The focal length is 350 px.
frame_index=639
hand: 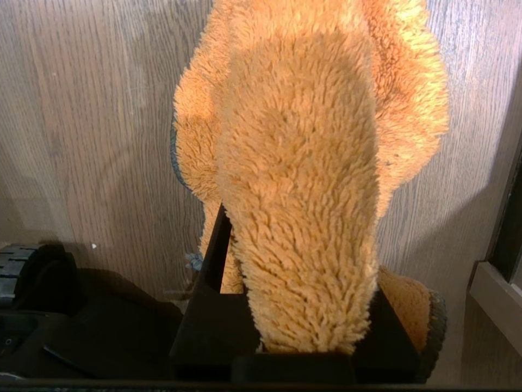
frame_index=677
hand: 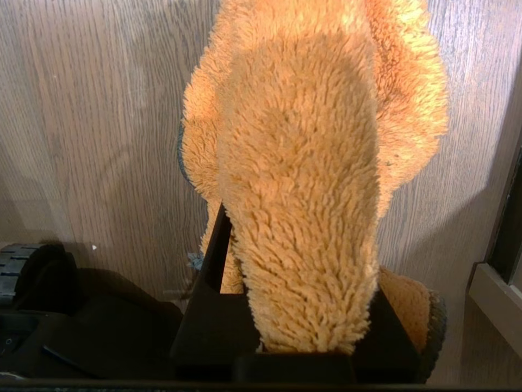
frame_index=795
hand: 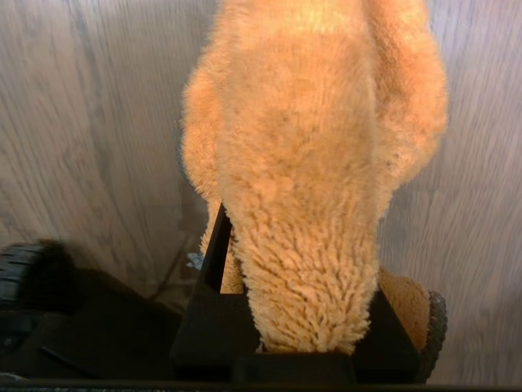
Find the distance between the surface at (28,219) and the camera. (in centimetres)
It's 51.2 centimeters away.

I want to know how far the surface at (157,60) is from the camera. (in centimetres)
Close to 42.0 centimeters.

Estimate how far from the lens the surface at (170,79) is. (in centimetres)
It's 42.9 centimeters away.

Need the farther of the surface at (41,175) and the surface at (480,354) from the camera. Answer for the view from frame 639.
The surface at (480,354) lies farther out.

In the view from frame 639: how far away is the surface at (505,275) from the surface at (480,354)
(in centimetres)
My estimate is 20.0 centimeters.

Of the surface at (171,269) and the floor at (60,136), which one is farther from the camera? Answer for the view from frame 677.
I'd go with the surface at (171,269).

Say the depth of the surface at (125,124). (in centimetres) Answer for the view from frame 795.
Close to 45.3 centimeters.

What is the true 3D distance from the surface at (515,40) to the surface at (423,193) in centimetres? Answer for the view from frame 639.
Best guess: 19.9 centimeters.

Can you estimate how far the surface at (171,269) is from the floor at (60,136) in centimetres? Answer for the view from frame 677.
About 24.9 centimeters.

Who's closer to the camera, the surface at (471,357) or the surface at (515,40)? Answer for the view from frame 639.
The surface at (515,40) is closer to the camera.

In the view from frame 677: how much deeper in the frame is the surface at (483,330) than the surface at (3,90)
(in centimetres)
Just about 14.5 centimeters.

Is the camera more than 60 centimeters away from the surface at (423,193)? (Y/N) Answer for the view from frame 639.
N

